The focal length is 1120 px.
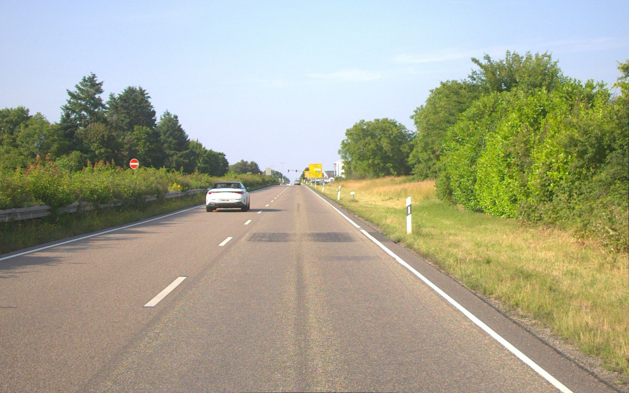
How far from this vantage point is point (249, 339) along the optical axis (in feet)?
35.0

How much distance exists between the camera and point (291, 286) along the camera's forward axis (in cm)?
1587

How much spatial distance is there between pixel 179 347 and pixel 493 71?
4420 centimetres

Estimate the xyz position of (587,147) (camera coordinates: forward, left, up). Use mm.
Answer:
(30100, -7380, 1199)

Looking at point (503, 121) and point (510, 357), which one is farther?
point (503, 121)

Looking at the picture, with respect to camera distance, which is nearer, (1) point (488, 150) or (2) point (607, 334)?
(2) point (607, 334)

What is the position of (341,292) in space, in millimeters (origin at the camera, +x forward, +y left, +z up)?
(15170, -395, -1346)

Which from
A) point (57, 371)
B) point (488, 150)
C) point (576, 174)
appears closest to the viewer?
point (57, 371)

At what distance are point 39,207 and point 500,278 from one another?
13757 mm

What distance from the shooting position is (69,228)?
28.0 m

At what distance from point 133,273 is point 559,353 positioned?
9.11m

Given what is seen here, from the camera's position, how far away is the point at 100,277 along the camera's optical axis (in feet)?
55.4

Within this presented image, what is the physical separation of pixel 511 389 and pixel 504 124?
35154 millimetres

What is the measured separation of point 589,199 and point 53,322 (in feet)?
55.1

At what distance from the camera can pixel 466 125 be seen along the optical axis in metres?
45.6

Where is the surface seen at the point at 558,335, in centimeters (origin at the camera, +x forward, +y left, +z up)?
(1171, -257, -148)

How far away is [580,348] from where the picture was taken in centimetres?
1069

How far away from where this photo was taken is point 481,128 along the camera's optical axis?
144 ft

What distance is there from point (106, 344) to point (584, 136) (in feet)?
73.7

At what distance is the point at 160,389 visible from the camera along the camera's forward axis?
8.07 m

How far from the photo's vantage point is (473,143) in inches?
1774

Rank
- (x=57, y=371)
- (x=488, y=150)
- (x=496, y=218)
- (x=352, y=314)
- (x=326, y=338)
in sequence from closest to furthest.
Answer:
(x=57, y=371), (x=326, y=338), (x=352, y=314), (x=496, y=218), (x=488, y=150)

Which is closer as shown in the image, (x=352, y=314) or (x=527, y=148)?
(x=352, y=314)
